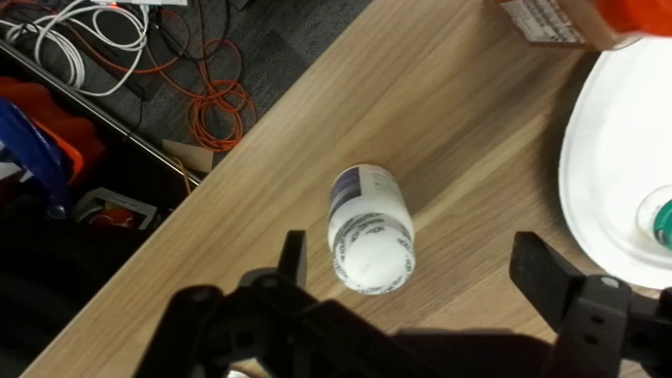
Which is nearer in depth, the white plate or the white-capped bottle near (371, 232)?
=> the white-capped bottle
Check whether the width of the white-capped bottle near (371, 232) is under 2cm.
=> no
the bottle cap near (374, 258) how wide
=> 3.8cm
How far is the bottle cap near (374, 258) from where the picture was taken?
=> 18.3cm
